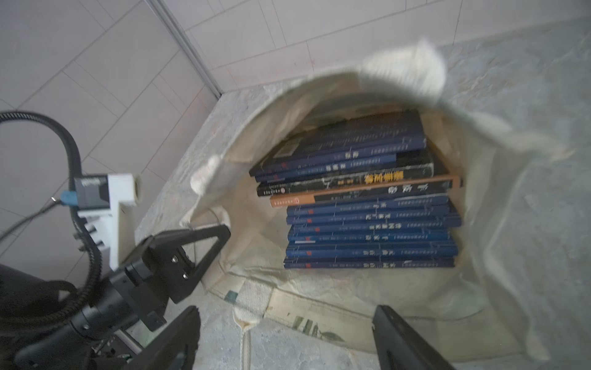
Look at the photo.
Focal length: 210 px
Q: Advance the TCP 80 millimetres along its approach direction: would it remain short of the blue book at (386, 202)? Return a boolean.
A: true
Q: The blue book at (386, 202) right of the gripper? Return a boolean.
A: true
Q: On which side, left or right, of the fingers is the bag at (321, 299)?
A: right
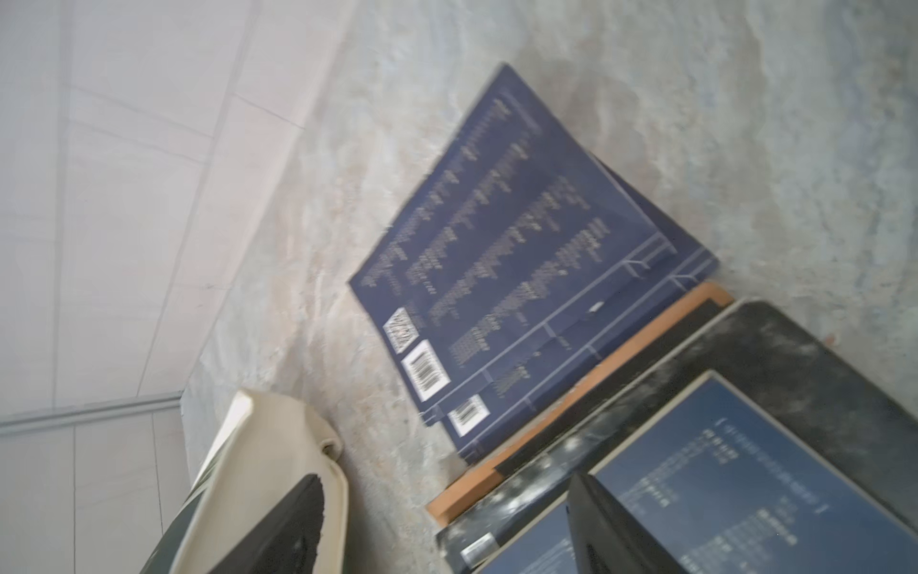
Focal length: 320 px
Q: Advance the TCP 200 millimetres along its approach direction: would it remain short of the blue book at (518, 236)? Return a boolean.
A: false
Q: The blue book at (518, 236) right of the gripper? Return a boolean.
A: true
